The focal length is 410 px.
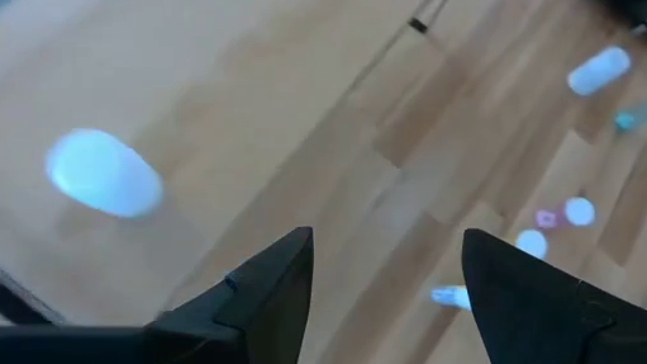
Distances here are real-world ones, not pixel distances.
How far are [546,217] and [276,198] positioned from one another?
0.29m

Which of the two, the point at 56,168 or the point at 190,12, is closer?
the point at 56,168

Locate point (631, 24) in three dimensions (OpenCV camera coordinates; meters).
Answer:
(0.406, -0.207, 0.501)

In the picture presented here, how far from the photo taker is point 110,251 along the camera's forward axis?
0.24 meters

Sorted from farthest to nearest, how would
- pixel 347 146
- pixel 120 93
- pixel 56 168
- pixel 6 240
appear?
pixel 347 146
pixel 120 93
pixel 6 240
pixel 56 168

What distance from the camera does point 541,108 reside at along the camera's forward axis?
0.46 meters

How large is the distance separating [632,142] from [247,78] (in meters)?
0.46

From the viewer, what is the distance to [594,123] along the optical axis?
1.512 feet

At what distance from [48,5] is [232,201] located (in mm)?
170

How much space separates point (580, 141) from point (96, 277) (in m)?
0.49

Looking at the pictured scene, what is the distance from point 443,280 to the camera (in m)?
0.40

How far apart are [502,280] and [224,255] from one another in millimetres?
337

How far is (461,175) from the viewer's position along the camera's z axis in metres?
0.43

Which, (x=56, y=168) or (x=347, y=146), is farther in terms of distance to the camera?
(x=347, y=146)

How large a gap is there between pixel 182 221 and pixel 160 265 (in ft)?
0.09

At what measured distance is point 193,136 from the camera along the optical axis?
10.20 inches

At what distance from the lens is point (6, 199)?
241mm

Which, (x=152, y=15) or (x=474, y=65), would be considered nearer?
(x=152, y=15)

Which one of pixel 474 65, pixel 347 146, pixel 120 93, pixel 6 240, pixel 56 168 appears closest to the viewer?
pixel 56 168

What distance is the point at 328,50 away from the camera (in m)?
0.28

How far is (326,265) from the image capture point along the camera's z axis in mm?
395

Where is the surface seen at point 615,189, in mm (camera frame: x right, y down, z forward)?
(338, 9, 444)

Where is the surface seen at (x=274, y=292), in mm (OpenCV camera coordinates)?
(-8, 19, 71)
